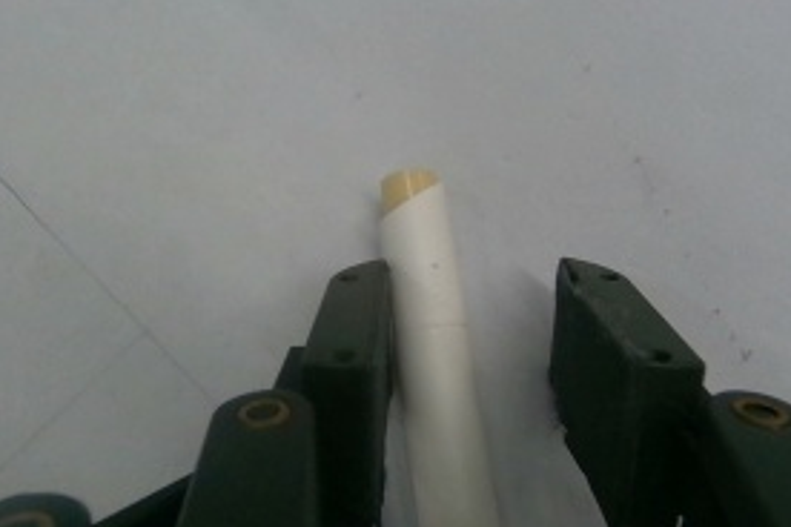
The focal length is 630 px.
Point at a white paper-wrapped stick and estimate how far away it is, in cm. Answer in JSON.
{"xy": [445, 442], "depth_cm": 9.9}
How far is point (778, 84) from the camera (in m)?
0.125
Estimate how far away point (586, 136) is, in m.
0.122
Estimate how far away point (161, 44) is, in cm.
12.6
